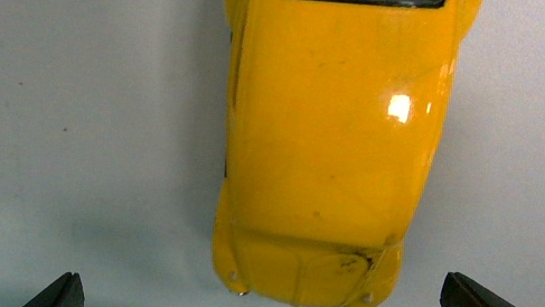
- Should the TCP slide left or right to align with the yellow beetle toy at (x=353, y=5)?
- Right.
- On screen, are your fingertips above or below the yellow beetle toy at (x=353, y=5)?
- Below.
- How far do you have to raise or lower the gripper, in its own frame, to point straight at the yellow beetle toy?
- 5.9 cm up.
